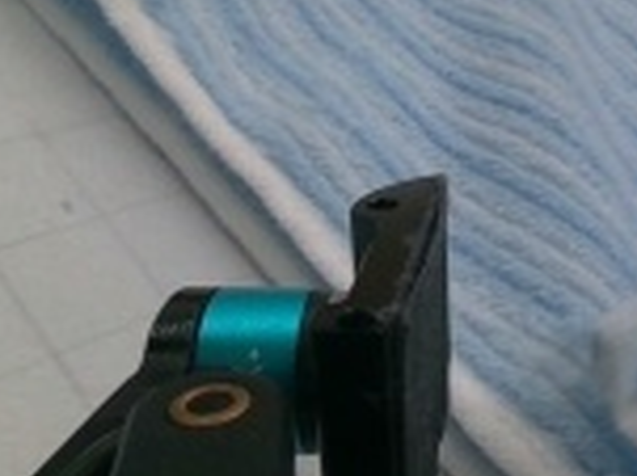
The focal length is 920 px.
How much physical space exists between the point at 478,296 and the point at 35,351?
0.252ft

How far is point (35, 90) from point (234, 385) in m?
0.136

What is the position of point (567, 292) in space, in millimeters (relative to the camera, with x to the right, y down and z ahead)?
(50, 11, 179)

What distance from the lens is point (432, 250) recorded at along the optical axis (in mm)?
89

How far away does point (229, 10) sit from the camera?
0.221 m

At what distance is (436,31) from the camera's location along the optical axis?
24.2 cm

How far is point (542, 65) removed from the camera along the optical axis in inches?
9.38

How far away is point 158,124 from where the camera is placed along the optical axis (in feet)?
0.639

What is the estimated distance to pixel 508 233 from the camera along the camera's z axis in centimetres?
19.1

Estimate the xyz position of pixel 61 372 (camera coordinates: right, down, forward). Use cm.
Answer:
(-3.7, 2.0, 15.0)

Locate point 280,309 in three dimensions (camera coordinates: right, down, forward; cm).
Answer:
(-0.3, 0.6, 8.3)

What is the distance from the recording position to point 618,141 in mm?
223

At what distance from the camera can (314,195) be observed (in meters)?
0.186

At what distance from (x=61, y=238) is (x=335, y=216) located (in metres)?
0.049

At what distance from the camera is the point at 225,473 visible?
6.4cm
